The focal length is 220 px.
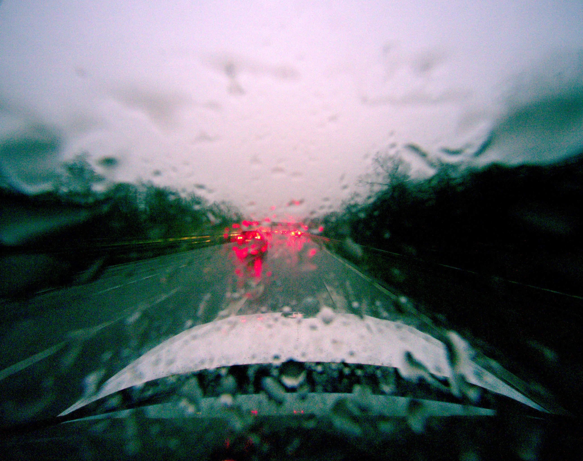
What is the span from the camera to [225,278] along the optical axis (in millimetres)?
7000

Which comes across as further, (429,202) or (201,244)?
(201,244)

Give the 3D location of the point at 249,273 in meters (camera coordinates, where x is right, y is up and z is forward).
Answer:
(-3.05, -2.89, 14.38)

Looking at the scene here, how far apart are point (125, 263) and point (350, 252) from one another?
40.0 ft

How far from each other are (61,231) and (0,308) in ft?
121

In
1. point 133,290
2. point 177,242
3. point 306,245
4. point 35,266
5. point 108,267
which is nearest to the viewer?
point 133,290

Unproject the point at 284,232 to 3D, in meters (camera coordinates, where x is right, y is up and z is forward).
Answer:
(-3.46, -1.08, 70.41)

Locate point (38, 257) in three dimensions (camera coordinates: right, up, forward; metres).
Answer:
(-10.14, -1.10, 8.59)

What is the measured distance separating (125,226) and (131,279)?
144 ft

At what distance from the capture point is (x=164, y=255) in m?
15.1

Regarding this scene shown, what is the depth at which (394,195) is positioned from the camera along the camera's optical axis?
19.2 m

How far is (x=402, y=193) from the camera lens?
19.2 metres

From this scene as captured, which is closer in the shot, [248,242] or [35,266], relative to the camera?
[35,266]

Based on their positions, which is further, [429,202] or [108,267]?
[429,202]

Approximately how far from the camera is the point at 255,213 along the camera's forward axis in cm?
6380

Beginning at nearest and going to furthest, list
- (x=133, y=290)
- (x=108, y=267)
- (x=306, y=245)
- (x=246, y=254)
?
(x=133, y=290) < (x=108, y=267) < (x=246, y=254) < (x=306, y=245)

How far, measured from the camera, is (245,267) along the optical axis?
14.6m

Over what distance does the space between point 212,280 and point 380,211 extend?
15905 millimetres

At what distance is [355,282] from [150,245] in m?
14.9

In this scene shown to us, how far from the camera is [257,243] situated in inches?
580

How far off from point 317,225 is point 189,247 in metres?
47.4

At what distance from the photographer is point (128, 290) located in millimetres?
5738

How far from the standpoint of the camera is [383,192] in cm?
1958
